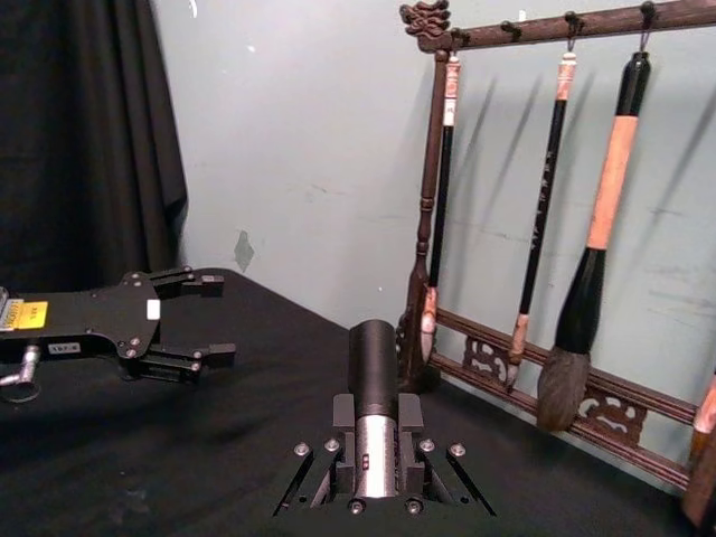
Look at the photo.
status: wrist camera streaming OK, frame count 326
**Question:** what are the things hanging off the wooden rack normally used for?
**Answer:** Calligraphy or ink painting.

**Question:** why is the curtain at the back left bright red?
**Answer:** It isn't, it's black.

**Question:** How far back from the lens is the marker at (374, 404), in cm? No need to be exact. Use a full sentence.
**Answer:** Seen from the camera, the marker at (374, 404) lies at a depth of 15 centimetres.

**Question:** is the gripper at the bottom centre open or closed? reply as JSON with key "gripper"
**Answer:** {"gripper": "closed"}

**Question:** Is point (261, 386) or is point (120, 346) the farther one from the camera? Use a full sentence.
**Answer:** Between point (261, 386) and point (120, 346), the greater distance from the camera belongs to point (261, 386).

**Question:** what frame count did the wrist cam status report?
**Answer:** The wrist camera reported a frame count of 326.

**Question:** Can you tell me whether point (104, 355) or point (376, 359) is closer to the camera? Use a full sentence.
**Answer:** Between point (104, 355) and point (376, 359), the one more in the foreground is point (376, 359).

**Question:** Determine the distance from point (261, 386) to the marker at (374, 404). (in cm) No need to be exact. Use a full sentence.
**Answer:** The real-world distance between point (261, 386) and the marker at (374, 404) is approximately 34 centimetres.

